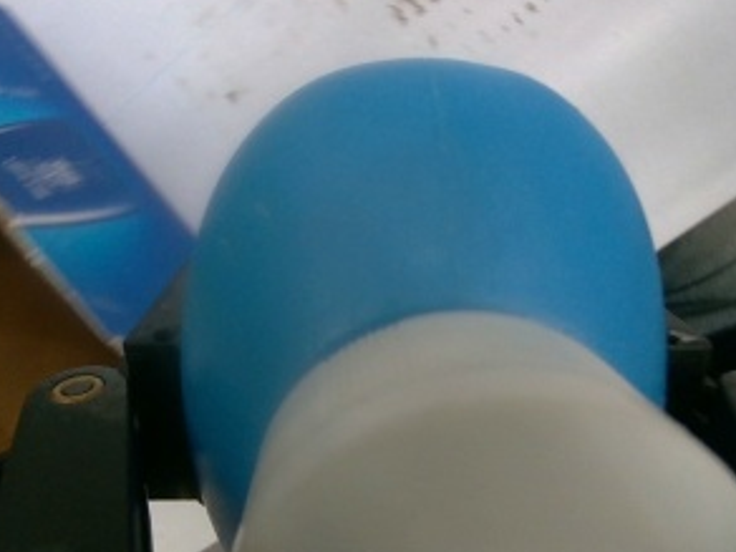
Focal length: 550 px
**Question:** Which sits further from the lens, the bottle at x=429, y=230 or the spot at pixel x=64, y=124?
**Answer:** The spot at pixel x=64, y=124

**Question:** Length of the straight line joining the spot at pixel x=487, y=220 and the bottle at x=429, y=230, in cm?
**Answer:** Around 0.9 centimetres

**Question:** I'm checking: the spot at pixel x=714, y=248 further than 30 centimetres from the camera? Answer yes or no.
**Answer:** Yes

